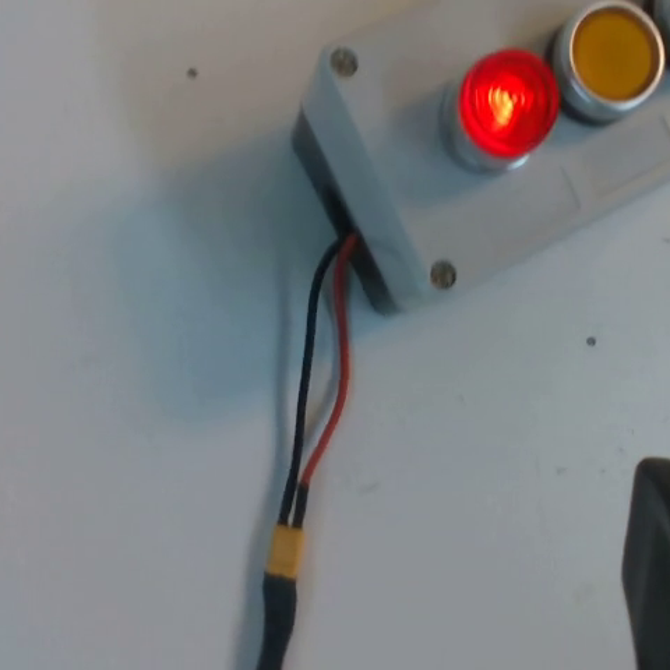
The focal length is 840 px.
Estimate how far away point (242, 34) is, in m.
0.279
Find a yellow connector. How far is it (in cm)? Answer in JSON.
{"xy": [288, 547], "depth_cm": 26.8}
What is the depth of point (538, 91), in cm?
20.5
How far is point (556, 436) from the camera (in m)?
0.292
